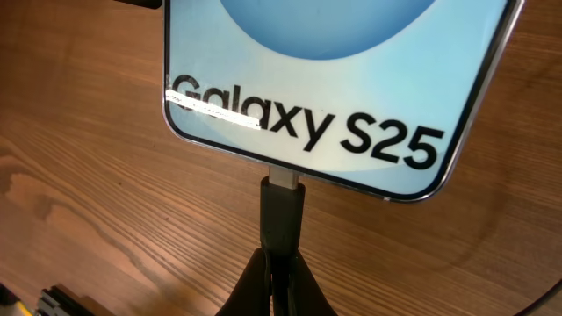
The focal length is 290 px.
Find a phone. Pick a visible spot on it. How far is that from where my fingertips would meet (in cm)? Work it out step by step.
Where the fingertips would meet: pixel (277, 261), depth ≈ 9.5 cm
Phone: pixel (328, 88), depth ≈ 5.8 cm
Forward = object depth − fingertip depth = 5.8 − 9.5 = -3.7 cm
Right of the fingertips ≈ 1.1 cm
Down from the fingertips ≈ -4.9 cm
Total distance = √(forward² + right² + down²) = √((-3.7)² + 1.1² + (-4.9)²) = 6.2 cm
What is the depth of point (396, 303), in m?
0.290
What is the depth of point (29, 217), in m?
0.494
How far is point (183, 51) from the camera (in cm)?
6.7
